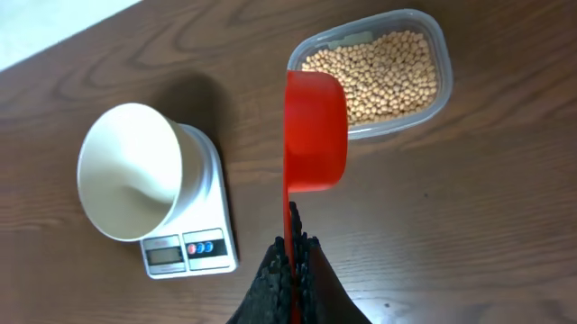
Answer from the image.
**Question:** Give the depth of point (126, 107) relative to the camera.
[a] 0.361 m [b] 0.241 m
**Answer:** [a] 0.361 m

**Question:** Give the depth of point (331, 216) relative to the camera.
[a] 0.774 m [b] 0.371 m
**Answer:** [b] 0.371 m

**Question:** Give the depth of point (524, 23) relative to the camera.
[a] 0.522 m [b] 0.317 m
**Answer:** [b] 0.317 m

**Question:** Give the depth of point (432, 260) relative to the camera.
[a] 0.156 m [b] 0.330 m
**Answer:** [b] 0.330 m

